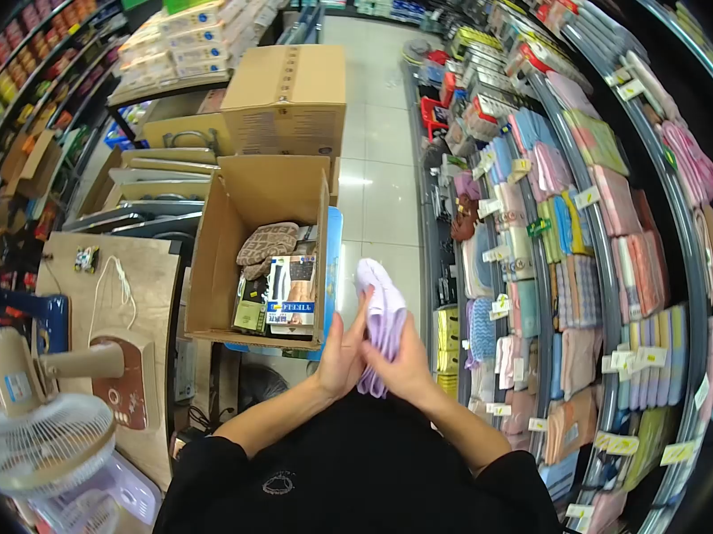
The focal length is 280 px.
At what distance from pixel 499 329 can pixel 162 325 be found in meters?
1.053

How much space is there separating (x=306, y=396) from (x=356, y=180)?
61.06 inches

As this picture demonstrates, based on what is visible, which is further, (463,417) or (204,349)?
(204,349)

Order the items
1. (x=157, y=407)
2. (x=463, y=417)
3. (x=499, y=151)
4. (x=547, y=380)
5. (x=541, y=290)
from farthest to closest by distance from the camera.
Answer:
(x=499, y=151) → (x=541, y=290) → (x=547, y=380) → (x=157, y=407) → (x=463, y=417)

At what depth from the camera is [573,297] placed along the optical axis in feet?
1.815

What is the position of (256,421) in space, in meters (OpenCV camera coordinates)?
(-0.142, 0.225, 0.332)

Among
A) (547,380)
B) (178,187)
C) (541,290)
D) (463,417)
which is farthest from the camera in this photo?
(178,187)

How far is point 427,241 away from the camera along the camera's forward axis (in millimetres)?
1533

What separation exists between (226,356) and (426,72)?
2328 millimetres

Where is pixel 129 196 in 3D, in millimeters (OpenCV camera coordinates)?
(-1160, -357, 1010)

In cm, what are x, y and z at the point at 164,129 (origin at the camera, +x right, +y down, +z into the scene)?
(-98.1, -69.9, 101.6)

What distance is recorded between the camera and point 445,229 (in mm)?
1523

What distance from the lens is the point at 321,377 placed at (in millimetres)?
329

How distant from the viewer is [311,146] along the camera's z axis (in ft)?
3.048

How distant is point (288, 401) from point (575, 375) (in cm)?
72.2

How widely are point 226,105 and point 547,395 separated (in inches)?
51.91

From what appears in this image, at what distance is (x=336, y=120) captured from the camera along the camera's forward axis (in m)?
0.805

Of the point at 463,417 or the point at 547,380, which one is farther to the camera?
the point at 547,380

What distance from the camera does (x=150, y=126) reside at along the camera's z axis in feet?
3.256

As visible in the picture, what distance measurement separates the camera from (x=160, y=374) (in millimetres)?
543

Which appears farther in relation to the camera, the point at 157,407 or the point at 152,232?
the point at 152,232

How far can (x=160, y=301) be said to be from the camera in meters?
0.592

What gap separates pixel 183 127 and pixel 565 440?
192.9 cm
